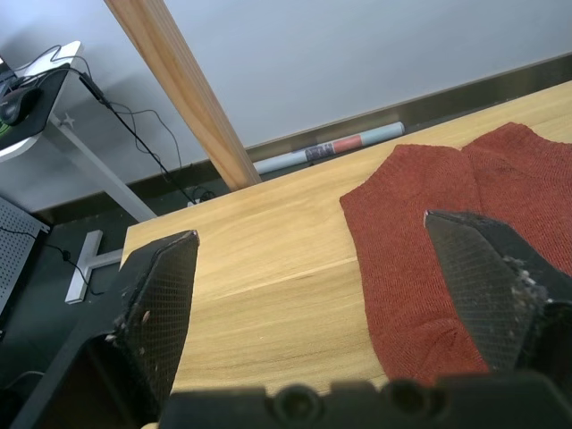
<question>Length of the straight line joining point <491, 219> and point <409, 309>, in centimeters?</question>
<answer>14.3 centimeters</answer>
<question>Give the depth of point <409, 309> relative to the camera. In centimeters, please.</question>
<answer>Estimated at 21.2 centimeters.</answer>
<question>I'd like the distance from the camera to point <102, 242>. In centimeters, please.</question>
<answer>About 135.4 centimeters from the camera.</answer>
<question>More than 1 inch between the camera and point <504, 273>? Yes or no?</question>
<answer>yes</answer>
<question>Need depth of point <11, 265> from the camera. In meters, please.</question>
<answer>Around 1.266 meters.</answer>
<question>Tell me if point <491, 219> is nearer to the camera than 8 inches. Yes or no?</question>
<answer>yes</answer>
